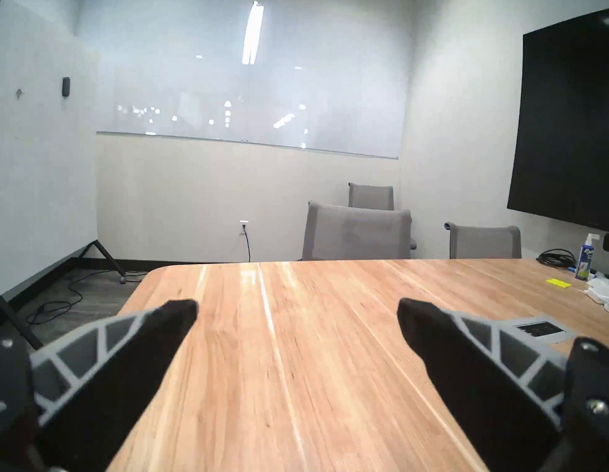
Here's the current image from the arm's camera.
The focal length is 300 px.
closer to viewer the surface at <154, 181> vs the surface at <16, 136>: The surface at <16, 136>.
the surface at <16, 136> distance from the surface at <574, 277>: 8.8 ft.
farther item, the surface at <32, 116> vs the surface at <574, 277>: The surface at <32, 116>.
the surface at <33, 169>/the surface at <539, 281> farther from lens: The surface at <33, 169>.
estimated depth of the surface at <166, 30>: 7.3 ft.
